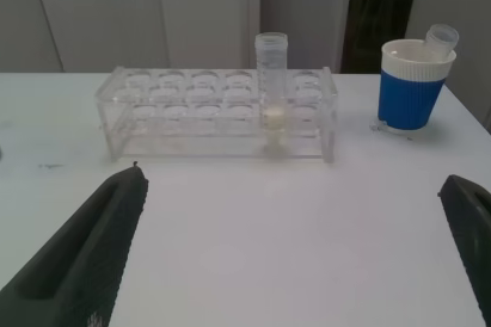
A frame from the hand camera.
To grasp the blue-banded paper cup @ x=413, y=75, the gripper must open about 0.07 metres.
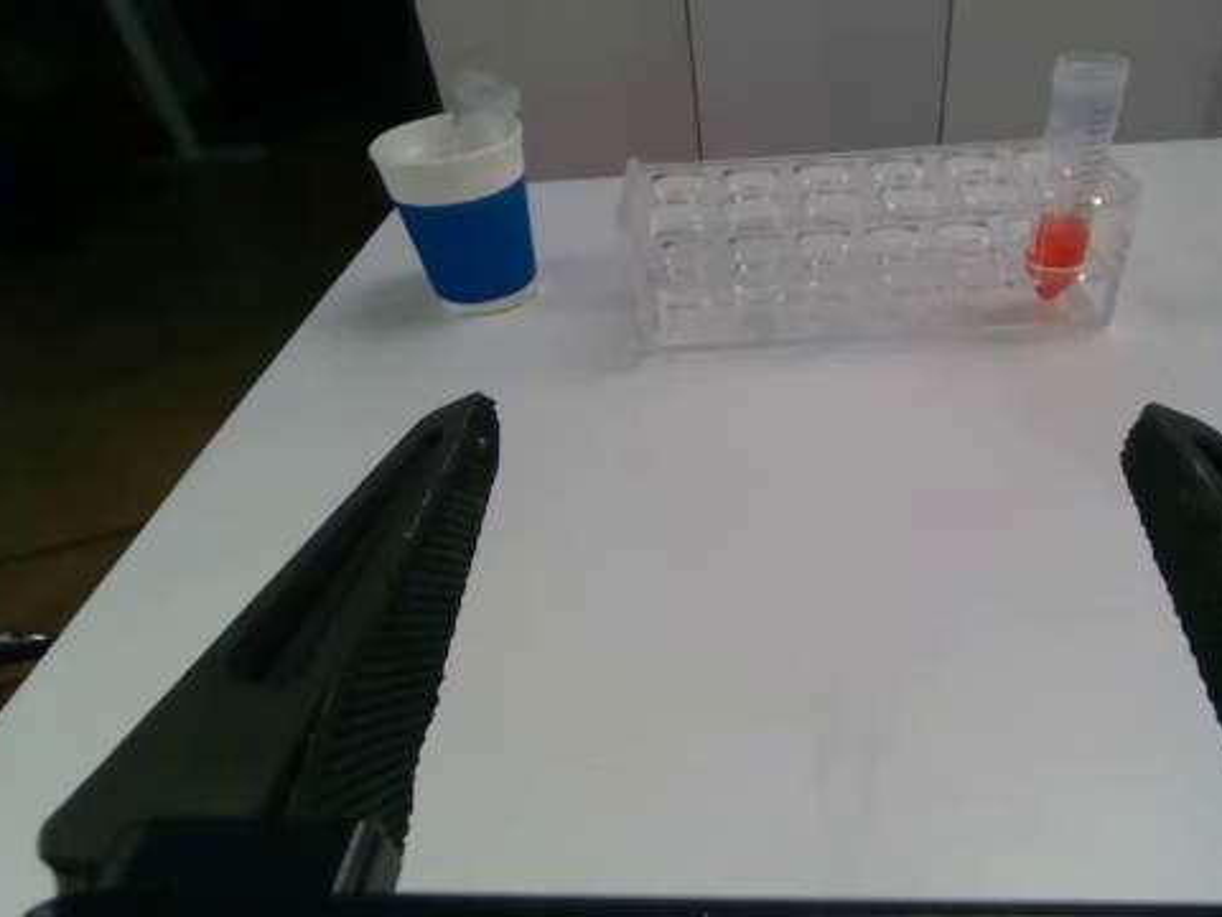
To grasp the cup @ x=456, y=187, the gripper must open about 0.06 metres.
